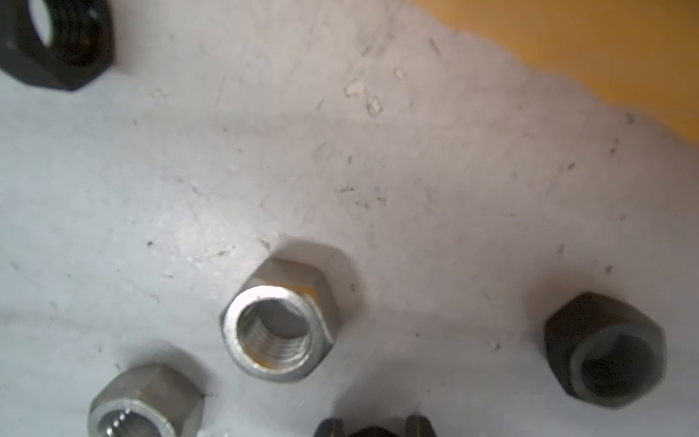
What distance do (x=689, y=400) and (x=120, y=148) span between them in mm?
149

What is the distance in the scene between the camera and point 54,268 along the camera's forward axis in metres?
0.094

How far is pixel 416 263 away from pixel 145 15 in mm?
75

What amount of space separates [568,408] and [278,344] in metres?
0.076

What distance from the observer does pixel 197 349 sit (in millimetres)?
95

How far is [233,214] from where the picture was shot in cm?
8.4

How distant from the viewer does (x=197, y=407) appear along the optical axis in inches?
3.79

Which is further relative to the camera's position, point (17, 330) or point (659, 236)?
point (17, 330)

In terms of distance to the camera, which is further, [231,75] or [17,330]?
[17,330]

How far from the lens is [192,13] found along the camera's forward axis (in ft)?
0.247

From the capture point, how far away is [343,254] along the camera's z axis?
0.082 meters

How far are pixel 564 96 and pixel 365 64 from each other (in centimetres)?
4.1

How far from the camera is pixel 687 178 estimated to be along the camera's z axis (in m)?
0.068

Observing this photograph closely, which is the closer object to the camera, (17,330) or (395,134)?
(395,134)

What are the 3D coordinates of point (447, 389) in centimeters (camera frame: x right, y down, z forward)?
(2.6, 4.2, 8.7)

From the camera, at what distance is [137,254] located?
9.0cm

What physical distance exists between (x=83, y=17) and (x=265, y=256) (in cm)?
5.7

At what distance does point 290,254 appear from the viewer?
0.084m

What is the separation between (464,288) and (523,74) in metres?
0.044

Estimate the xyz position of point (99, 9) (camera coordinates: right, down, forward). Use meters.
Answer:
(-0.049, -0.038, 0.075)

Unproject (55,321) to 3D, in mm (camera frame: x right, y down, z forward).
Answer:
(-79, 26, 98)
